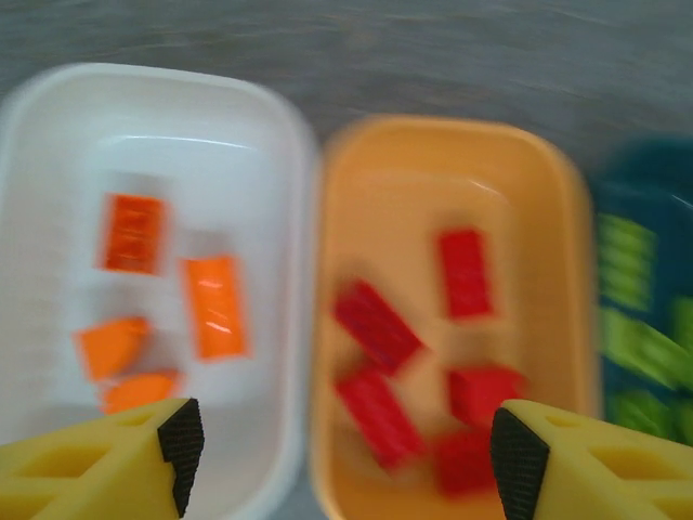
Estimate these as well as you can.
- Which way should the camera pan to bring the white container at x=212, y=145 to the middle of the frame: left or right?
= left
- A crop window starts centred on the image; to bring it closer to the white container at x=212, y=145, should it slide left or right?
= left
